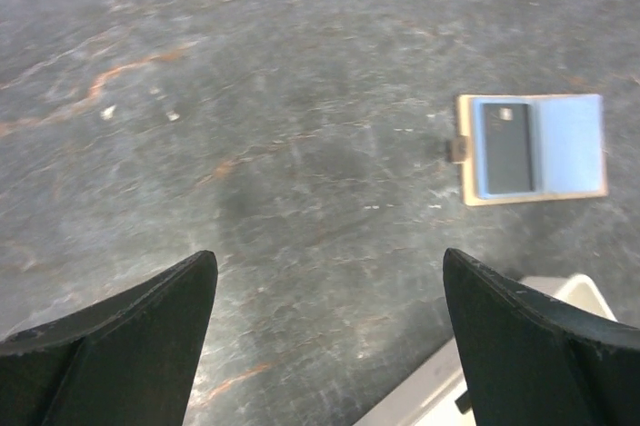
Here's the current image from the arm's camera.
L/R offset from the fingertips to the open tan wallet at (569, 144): 24 centimeters to the right
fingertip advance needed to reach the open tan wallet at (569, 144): 21 centimeters
